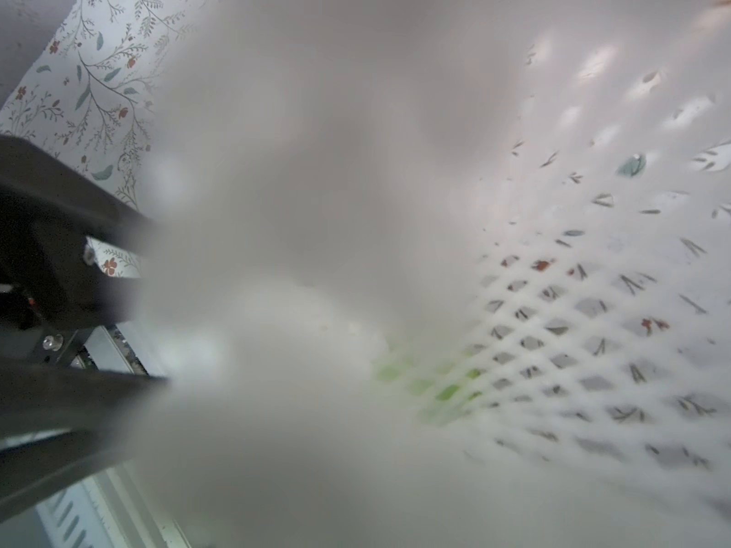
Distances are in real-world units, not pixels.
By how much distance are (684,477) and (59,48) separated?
0.650m

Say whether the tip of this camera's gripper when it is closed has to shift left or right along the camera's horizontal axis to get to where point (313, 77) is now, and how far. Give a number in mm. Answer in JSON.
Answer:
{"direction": "left", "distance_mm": 46}

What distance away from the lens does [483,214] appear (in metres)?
0.167

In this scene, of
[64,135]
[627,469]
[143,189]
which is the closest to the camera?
[627,469]

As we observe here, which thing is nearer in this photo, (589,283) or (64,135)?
(589,283)

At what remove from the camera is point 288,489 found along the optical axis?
7.0cm

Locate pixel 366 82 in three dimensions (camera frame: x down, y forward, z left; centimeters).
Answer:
(-12.7, 21.5, -0.2)

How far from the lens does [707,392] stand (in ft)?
0.390

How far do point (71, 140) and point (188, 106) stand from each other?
155mm

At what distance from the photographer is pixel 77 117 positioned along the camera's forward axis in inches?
13.34

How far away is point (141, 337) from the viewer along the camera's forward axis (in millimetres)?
238

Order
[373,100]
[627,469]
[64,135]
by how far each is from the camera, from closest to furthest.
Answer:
[627,469], [373,100], [64,135]

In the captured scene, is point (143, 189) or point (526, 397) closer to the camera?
point (526, 397)

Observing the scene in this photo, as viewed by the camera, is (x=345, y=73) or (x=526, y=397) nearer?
(x=526, y=397)

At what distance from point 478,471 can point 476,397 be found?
8.5 cm

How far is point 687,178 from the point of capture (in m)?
0.135

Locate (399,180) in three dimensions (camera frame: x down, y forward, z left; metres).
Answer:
(-0.055, 0.191, -0.022)

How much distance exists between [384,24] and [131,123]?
0.824 ft

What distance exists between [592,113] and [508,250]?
0.276 ft

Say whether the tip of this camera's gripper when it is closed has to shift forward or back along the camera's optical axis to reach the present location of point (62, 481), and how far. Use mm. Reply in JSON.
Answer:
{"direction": "back", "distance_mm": 18}

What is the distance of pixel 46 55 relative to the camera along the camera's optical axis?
0.395 metres

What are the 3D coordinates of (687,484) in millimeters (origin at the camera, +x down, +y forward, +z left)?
(80, 116, -131)

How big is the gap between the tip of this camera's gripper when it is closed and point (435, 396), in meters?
0.070

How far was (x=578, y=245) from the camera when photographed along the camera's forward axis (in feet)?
0.482

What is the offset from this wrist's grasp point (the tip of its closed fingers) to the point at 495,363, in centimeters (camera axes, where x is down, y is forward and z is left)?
(-0.7, 5.5, -5.8)

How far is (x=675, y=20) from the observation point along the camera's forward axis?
0.150 metres

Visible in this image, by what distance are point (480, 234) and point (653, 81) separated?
0.116 meters
